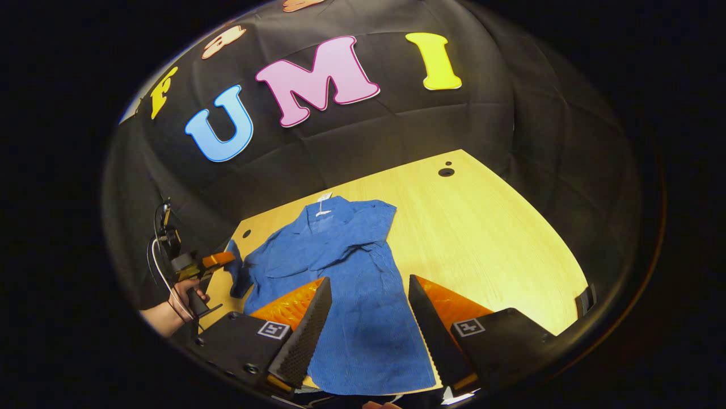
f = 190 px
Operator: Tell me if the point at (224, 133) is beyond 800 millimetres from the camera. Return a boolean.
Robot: False
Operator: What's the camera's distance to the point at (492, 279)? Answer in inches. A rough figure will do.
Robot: I'd estimate 9 inches.
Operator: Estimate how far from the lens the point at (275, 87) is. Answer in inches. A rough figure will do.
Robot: Estimated at 16 inches.
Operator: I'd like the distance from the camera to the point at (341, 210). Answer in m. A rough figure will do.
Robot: Around 0.56 metres.
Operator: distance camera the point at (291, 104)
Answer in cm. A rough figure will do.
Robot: Roughly 47 centimetres.
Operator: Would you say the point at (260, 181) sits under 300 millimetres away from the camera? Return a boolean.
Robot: False
